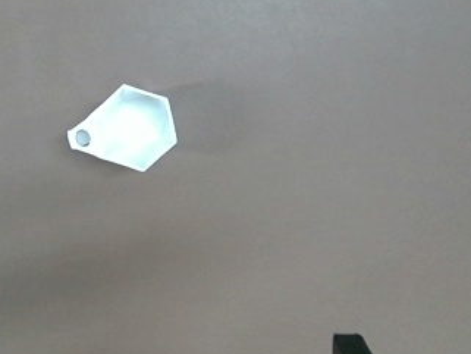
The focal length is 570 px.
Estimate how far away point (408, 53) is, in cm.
64.7
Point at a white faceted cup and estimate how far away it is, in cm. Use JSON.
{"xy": [126, 129], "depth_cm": 64.1}
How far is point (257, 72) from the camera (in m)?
0.650
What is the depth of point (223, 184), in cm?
66.8
